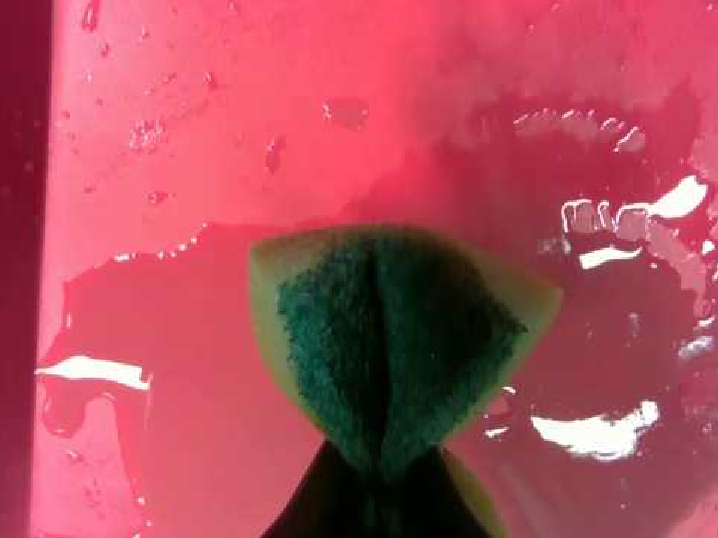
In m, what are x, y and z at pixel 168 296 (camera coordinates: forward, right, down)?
(0.152, -0.059, 0.009)

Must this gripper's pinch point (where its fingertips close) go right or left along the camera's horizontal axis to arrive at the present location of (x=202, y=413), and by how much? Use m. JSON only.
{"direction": "left", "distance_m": 0.057}

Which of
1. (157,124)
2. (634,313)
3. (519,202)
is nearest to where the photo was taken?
(157,124)

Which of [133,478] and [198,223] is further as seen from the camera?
[133,478]

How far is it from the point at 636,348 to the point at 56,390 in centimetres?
20.7

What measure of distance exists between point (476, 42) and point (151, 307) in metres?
0.125

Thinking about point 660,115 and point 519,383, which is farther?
point 519,383

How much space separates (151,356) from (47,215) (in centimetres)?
5.2

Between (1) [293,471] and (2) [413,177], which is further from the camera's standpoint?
(1) [293,471]

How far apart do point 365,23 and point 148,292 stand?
0.101 m

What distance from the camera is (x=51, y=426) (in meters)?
0.163

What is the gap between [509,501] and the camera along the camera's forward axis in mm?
205

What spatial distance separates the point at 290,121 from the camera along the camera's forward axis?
13.9cm

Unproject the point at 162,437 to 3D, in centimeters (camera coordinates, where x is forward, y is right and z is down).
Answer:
(17.0, -6.8, 5.8)

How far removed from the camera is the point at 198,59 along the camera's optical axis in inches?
5.13

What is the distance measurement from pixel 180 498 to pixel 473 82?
17.5cm

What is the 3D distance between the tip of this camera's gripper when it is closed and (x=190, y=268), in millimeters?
85

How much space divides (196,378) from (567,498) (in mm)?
166

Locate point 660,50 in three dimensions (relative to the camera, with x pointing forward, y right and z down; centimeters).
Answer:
(14.4, 9.3, -6.7)

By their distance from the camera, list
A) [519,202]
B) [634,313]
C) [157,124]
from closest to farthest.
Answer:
[157,124], [519,202], [634,313]

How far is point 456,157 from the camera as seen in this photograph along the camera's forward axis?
14.8cm

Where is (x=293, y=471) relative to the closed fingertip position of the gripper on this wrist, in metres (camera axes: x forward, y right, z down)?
(0.088, -0.028, 0.042)

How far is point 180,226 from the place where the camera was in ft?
0.476

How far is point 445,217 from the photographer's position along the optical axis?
0.506 feet

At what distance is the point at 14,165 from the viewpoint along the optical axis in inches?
5.02

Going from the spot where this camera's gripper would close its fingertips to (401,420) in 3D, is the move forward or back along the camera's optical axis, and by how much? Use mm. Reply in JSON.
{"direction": "back", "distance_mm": 20}

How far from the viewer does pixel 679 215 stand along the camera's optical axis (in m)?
0.165
